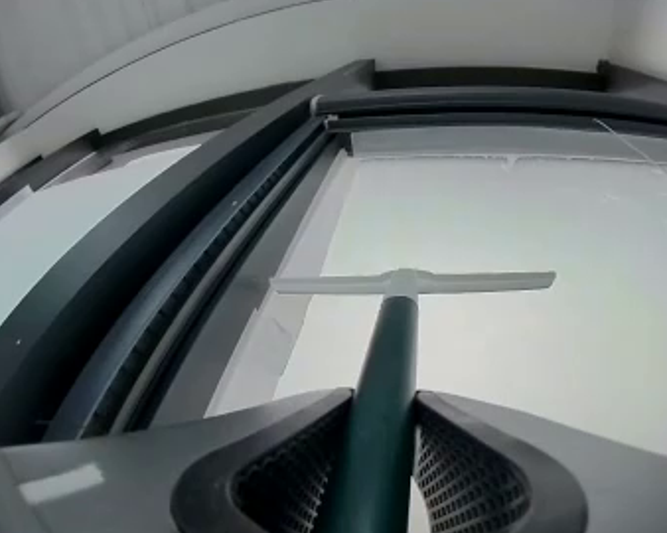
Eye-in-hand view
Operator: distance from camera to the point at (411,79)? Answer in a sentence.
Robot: It's about 95.6 centimeters away.
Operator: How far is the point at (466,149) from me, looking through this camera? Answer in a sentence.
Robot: Its depth is about 42.2 centimeters.
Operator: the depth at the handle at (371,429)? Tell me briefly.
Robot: Close to 8.7 centimeters.
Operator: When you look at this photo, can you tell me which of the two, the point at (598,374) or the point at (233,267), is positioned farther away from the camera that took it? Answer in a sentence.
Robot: The point at (233,267) is further away.
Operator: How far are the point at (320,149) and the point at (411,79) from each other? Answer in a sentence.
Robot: That's roughly 81.1 centimeters.
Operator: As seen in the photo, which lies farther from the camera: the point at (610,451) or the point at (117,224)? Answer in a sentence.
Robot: The point at (117,224) is more distant.
